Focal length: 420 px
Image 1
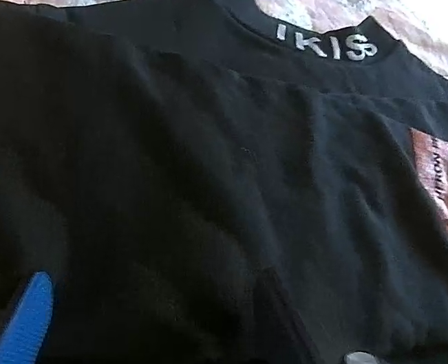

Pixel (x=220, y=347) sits 4.9 in from the camera.
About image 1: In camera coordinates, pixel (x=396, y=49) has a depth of 11.7 in.
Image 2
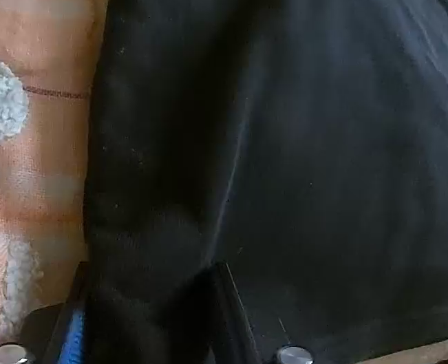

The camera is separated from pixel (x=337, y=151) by 5.8 in.
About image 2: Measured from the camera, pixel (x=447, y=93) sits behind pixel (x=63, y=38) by 3.2 in.
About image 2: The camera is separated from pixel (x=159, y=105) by 4.6 in.
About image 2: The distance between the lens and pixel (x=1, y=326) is 3.5 in.
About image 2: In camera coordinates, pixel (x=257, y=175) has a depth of 5.1 in.
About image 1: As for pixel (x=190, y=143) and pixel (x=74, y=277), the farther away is pixel (x=190, y=143).
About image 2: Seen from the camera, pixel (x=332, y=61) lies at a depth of 6.0 in.
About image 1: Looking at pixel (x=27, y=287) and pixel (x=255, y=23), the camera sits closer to pixel (x=27, y=287).
